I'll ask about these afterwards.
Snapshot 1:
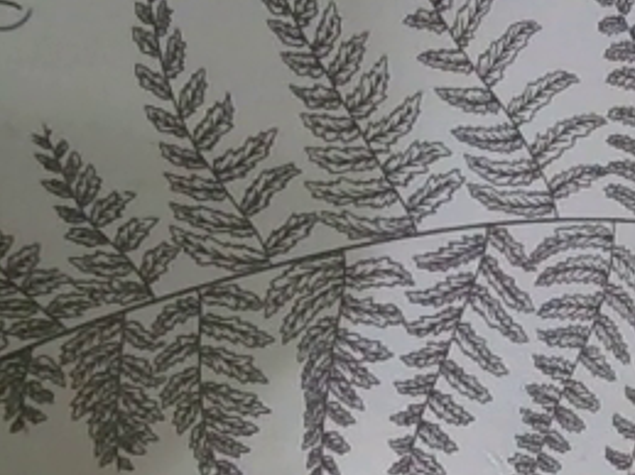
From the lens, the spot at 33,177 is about 11.0 cm away.
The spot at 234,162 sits 11.9 cm from the camera.
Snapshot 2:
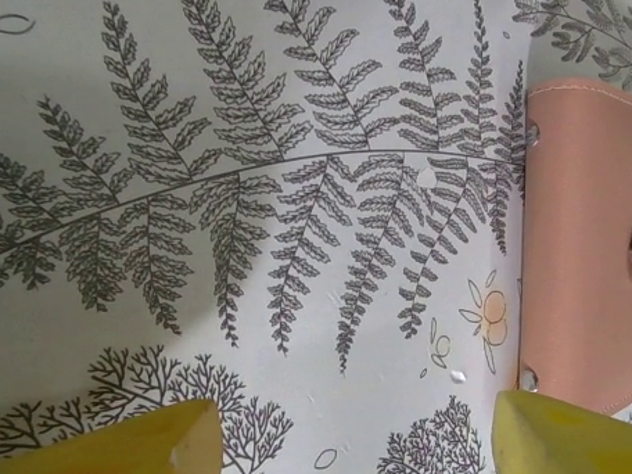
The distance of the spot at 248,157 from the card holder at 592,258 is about 10.7 cm.
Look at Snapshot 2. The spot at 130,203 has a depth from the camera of 10.1 cm.
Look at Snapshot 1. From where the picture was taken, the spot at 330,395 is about 12.2 cm away.
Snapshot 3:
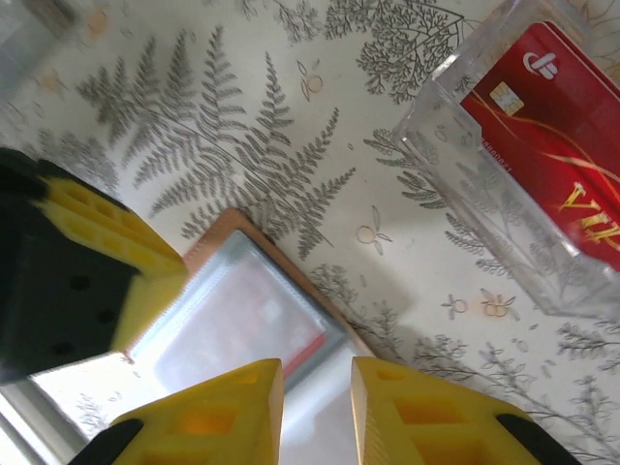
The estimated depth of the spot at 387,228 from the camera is 17.2 cm.
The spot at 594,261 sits 15.2 cm from the camera.
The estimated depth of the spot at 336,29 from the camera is 17.0 cm.
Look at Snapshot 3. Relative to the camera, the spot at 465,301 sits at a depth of 16.7 cm.
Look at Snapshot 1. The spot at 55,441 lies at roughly 10.8 cm from the camera.
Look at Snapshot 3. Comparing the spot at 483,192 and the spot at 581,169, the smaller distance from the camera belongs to the spot at 581,169.
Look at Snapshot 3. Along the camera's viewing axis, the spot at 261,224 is 18.7 cm out.
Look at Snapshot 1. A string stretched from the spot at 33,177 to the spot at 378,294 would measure 4.4 cm.
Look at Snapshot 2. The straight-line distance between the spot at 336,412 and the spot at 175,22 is 9.3 cm.
